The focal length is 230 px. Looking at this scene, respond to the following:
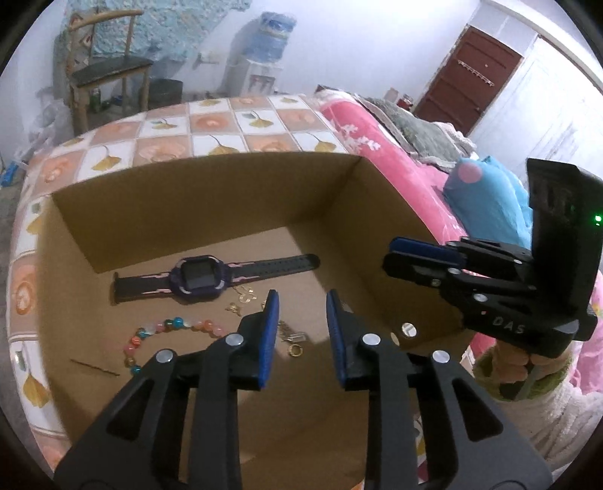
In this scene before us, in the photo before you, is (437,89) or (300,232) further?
(437,89)

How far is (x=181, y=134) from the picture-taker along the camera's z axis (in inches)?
12.53

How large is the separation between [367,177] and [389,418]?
0.229 metres

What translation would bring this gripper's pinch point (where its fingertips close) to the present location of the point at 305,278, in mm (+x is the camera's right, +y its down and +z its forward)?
(3, 6, 118)

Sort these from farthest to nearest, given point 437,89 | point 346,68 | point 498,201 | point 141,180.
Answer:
point 437,89 → point 346,68 → point 498,201 → point 141,180

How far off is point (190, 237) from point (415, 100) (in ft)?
10.000

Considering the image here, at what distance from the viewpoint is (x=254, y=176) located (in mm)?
185

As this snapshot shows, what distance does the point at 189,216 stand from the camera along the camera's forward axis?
0.179 meters

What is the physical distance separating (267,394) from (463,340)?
17.3 centimetres

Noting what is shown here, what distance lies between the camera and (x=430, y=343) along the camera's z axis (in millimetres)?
191

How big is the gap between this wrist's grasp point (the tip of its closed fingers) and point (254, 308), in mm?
93

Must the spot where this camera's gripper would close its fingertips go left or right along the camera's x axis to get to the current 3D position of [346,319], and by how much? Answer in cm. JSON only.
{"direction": "right", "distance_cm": 1.8}

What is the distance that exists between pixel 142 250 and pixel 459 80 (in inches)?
121.48

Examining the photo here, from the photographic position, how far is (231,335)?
0.077 metres

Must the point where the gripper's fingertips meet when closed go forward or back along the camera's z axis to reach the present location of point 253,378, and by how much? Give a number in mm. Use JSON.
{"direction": "back", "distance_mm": 69}

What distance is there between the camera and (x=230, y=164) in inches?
6.36

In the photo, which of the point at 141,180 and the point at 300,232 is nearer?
the point at 141,180

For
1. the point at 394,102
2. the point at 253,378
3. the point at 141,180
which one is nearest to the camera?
the point at 253,378

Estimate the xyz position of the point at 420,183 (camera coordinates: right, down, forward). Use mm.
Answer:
(252, -122, 442)

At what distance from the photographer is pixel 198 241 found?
0.696 feet

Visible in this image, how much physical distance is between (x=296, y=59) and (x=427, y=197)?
163.1 centimetres

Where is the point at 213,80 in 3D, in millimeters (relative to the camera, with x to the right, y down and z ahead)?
(-659, -1168, 1302)

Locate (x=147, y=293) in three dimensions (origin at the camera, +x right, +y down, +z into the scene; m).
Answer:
(-0.136, 0.046, 0.166)

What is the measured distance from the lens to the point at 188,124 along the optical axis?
1.122ft

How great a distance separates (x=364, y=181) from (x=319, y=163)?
60 mm

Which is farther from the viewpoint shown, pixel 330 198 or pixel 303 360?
pixel 330 198

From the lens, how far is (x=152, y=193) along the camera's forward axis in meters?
0.139
